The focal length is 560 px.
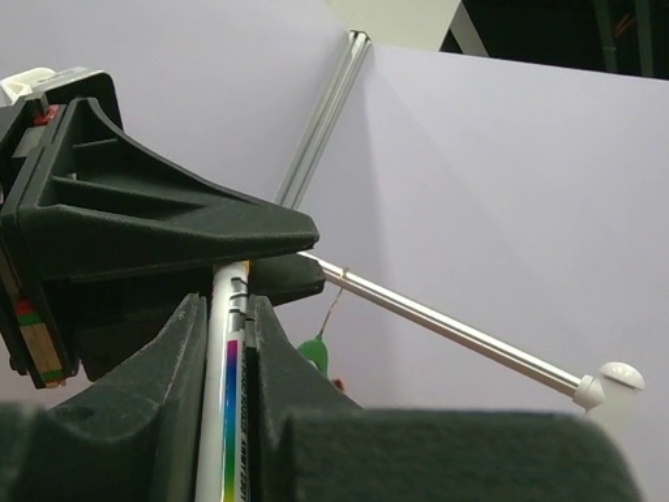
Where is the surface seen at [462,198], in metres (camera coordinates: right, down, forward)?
(0.179, -0.075, 0.836)

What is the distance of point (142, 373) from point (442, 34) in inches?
71.14

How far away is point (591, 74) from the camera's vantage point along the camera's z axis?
0.801m

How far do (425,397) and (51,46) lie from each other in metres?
0.636

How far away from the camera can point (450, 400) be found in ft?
2.517

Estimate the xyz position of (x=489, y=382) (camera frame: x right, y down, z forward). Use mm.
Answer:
(193, 167, 752)

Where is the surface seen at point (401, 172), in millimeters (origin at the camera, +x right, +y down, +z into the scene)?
(100, -122, 893)

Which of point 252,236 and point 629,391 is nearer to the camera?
point 252,236

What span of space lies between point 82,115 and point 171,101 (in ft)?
1.777

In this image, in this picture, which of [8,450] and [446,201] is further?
[446,201]

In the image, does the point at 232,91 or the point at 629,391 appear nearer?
the point at 629,391

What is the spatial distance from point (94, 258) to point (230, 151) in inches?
27.92

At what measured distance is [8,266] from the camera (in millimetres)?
140

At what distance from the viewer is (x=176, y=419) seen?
0.077 m

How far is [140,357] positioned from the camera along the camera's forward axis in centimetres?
9.6

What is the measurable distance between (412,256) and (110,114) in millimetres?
639

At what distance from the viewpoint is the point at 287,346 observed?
10.5 centimetres

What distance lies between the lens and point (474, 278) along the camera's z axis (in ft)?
2.620

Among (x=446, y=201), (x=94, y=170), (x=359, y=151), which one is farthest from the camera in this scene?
(x=359, y=151)

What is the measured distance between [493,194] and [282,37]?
1.279ft

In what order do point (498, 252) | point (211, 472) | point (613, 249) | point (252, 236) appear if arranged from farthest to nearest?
point (498, 252)
point (613, 249)
point (252, 236)
point (211, 472)

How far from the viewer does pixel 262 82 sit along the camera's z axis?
2.761 ft

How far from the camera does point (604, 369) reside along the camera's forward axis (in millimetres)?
471
